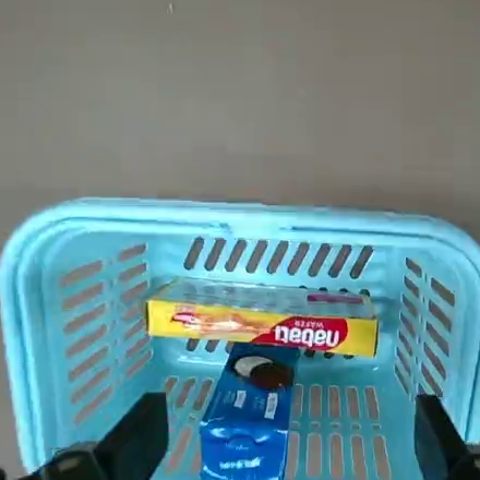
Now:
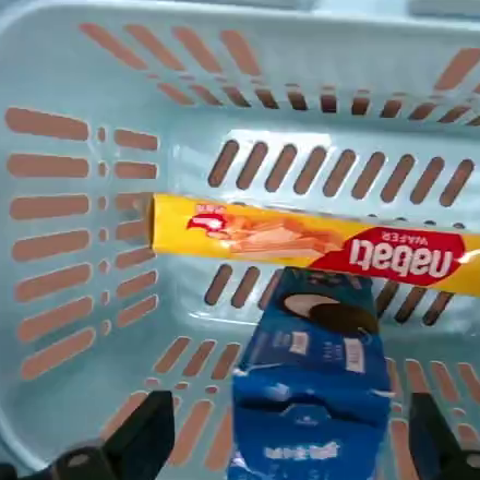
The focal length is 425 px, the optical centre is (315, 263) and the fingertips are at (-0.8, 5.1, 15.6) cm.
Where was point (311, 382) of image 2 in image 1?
[243, 426]
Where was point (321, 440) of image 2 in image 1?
[250, 457]
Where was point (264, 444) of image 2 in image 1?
[219, 461]
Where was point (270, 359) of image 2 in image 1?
[221, 413]
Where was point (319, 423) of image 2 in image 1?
[248, 448]
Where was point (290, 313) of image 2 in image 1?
[238, 374]
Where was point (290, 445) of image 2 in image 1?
[234, 461]
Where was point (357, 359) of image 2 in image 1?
[272, 408]
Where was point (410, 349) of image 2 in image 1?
[334, 378]
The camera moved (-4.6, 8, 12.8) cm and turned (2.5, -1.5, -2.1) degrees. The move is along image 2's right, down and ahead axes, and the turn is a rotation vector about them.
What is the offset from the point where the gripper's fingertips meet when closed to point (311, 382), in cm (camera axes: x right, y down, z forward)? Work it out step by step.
Match in image 1: (243, 426)
Lens distortion: small
With the camera's turn undone = (243, 426) rotated by (-2.5, 1.5, 2.1) degrees = (247, 444)
Disparity in x = 247 - 311 = -64 px
Pixels from centre = 247 - 315 = -68 px
Depth = (focal length * move right - pixels from centre * move ahead) / disparity = (425 * (-4.6) - (-68) * 12.8) / (-64) = (-1955 - (-870.4)) / (-64) = -1084.6 / (-64) = 16.9 cm
Right of the camera = (x - centre x) * depth / focal length = (311 - 315) * 16.9 / 425 = -0.2 cm
Down from the camera = (y - centre y) * depth / focal length = (382 - 263) * 16.9 / 425 = 4.7 cm
Offset = (right, down, depth) - fingertips = (-0.2, 4.7, 16.9) - (-0.8, 5.1, 15.6) = (0.6, -0.4, 1.3) cm
Would closing now pinch that exact spot? maybe
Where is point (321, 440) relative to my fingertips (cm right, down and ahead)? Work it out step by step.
Match in image 1: (250, 457)
Lens distortion: small
With the camera's turn undone = (250, 457) rotated by (-2.5, 1.5, 2.1) degrees = (253, 477)
Disparity in x = 253 - 321 = -68 px
Pixels from centre = 253 - 315 = -62 px
Depth = (focal length * move right - pixels from centre * move ahead) / disparity = (425 * (-4.6) - (-62) * 12.8) / (-68) = (-1955 - (-793.6)) / (-68) = -1161.4 / (-68) = 17.1 cm
Right of the camera = (x - centre x) * depth / focal length = (321 - 315) * 17.1 / 425 = 0.2 cm
Down from the camera = (y - centre y) * depth / focal length = (440 - 263) * 17.1 / 425 = 7.1 cm
Offset = (right, down, depth) - fingertips = (0.2, 7.1, 17.1) - (-0.8, 5.1, 15.6) = (1.0, 2.0, 1.5) cm
Would closing now pinch that exact spot? no
